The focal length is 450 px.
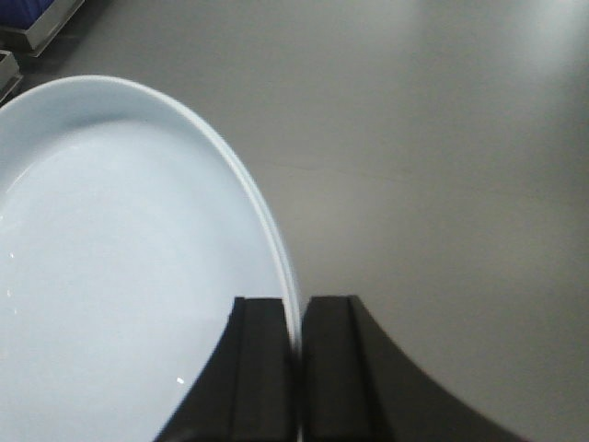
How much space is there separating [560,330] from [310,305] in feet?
3.937

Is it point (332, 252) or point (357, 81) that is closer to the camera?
point (332, 252)

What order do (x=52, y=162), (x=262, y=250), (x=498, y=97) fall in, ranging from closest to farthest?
(x=262, y=250), (x=52, y=162), (x=498, y=97)

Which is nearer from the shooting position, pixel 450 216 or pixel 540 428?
pixel 540 428

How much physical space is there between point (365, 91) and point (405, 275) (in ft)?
2.635

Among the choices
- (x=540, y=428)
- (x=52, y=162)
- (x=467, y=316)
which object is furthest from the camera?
(x=467, y=316)

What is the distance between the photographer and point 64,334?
166 mm

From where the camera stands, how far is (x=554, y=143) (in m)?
1.459

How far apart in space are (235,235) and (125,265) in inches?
1.79

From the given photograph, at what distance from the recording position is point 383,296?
1.197m

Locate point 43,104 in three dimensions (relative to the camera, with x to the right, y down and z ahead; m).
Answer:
(-0.091, -0.037, 0.166)

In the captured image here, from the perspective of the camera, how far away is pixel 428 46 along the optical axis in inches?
73.25

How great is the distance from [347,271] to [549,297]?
50.5 cm

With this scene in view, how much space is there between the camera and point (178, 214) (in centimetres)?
15.9

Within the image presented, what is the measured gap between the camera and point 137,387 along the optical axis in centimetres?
15.3

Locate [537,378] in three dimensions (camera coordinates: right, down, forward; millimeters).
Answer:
(547, 390, 1034)

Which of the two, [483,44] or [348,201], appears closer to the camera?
[348,201]

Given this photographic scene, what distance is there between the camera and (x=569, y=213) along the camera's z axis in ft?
4.229

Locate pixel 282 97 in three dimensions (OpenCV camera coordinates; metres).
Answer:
(-0.046, -0.423, 1.773)

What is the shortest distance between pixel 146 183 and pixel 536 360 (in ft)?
3.743

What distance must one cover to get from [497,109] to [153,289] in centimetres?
165.4

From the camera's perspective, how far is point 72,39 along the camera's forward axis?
7.386 feet

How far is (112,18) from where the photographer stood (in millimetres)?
2329
